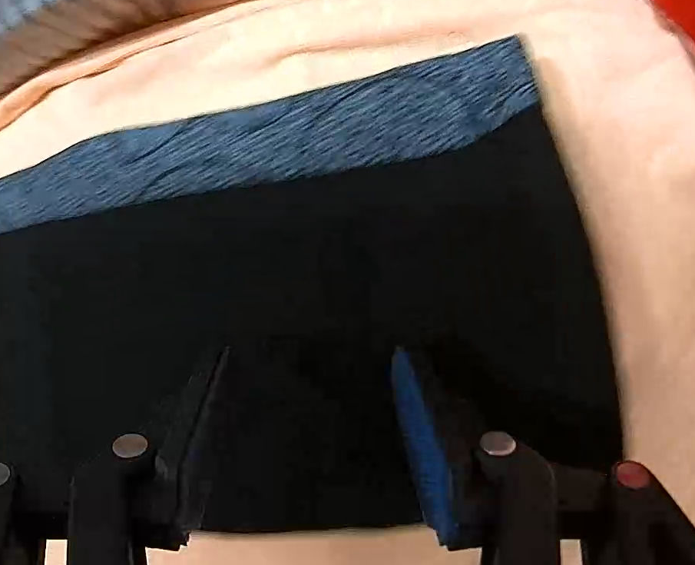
Query: Tell me if the peach sheet at (668, 250) is beyond 0.09m from the camera. Yes or no?
Result: yes
Query: Not the pixel distance, the real one: how far is the peach sheet at (668, 250) from the finely ribbed blue-grey waistband at (246, 150) (meters)? A rough figure will do. Just the number.
Result: 0.16
Query: Which has the larger distance to the camera, the finely ribbed blue-grey waistband at (246, 150) or point (502, 296)?
Result: finely ribbed blue-grey waistband at (246, 150)
Query: What's the z-distance of point (57, 49) from the camera (meters)? A rough figure will do. Just the number.
Result: 0.19
Query: Work out how far point (387, 124) is from the camera's viewpoint. Report lengths in meters. A rough figure will do. Just the number.
Result: 0.16
Query: Range to point (489, 182) (meters)? A rough figure will do. Just the number.
Result: 0.16
Query: Tell me how far it is between point (502, 296) and point (429, 129). Report lengths in meters. A rough figure will do. Just the number.
Result: 0.06
